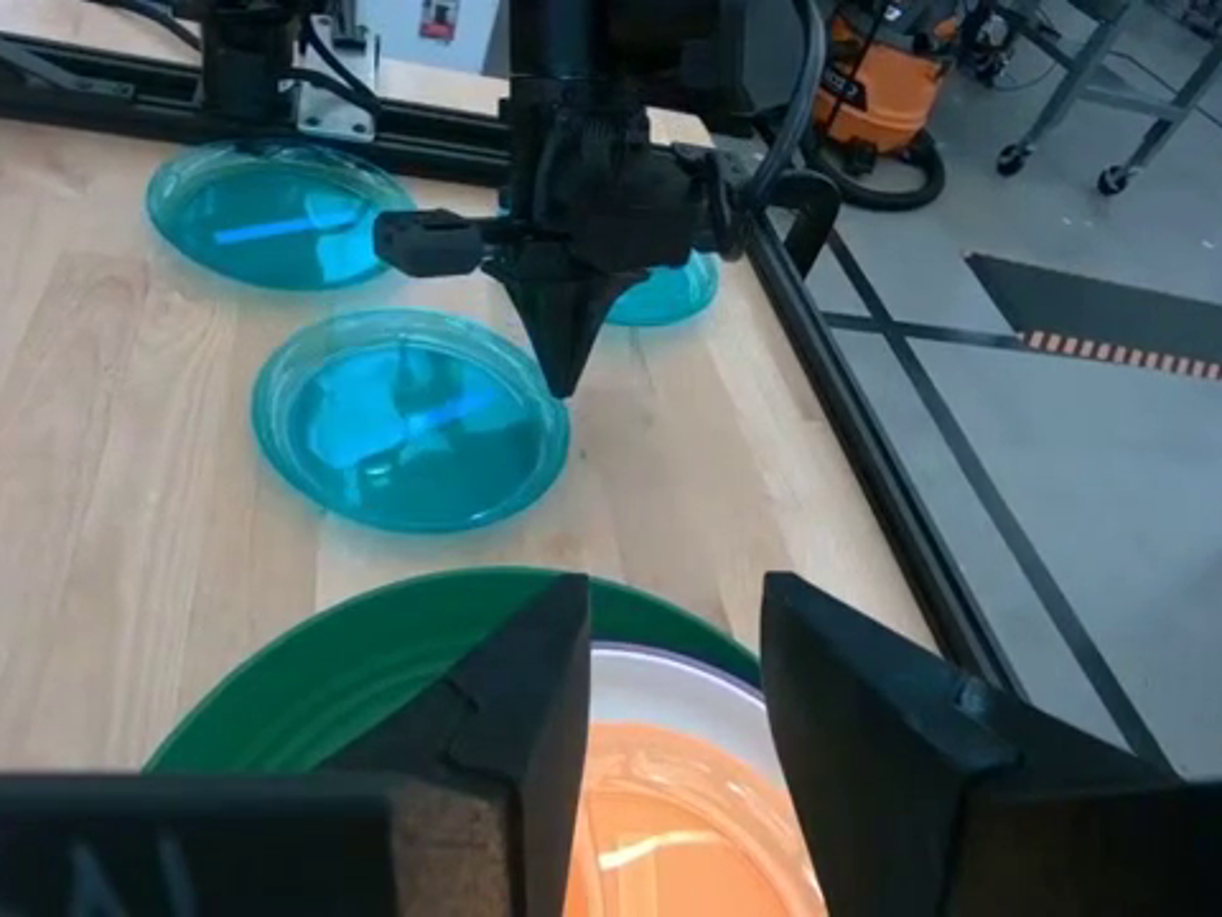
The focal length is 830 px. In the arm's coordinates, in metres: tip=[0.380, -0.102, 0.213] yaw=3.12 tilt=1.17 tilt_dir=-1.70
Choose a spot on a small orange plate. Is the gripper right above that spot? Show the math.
Small orange plate: at (663, 816)
Where the gripper would land: below the image
Error right in the image ≈ 0.056 m
Error up in the image ≈ 0.045 m
Image right, in the arm's axes = (cos(yaw), sin(yaw)) = (cos(3.12), sin(3.12)) = (-1.000, 0.022)
Image up, in the arm's axes = (-sin(yaw), cos(yaw)) = (-0.022, -1.000)
Move = error right × image right + error up × image up = 0.056 × (-1.000, 0.022) + 0.045 × (-0.022, -1.000) = (-0.057, -0.044) m
Goal = tip + move = (0.380, -0.102) + (-0.057, -0.044) = (0.323, -0.146) m
Length of the move = √((-0.057)² + (-0.044)²) = 0.072 m
Lined up (within 0.02 m)? 0.072 ≥ 0.02, so no
